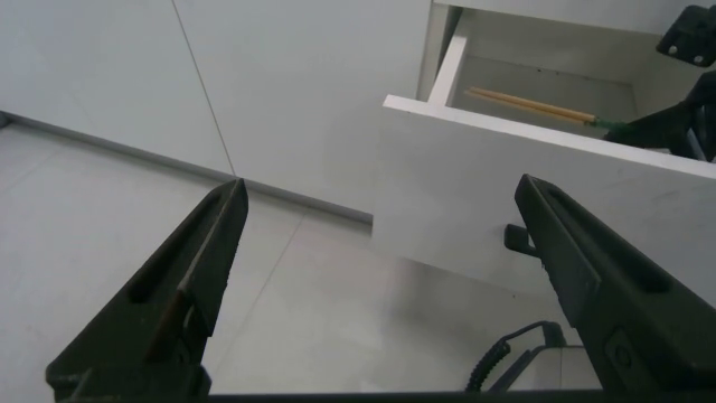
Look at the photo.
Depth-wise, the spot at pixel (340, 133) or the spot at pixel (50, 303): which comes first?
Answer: the spot at pixel (340, 133)
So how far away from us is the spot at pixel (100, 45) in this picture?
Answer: roughly 668mm
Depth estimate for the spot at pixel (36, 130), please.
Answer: roughly 1077mm
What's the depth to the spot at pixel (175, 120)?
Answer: roughly 754mm
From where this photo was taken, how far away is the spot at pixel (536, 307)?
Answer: roughly 764mm
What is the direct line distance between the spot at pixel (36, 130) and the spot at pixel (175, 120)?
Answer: roughly 647mm
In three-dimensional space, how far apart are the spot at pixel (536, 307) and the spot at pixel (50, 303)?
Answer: roughly 1005mm
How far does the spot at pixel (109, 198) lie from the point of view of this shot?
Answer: roughly 931mm
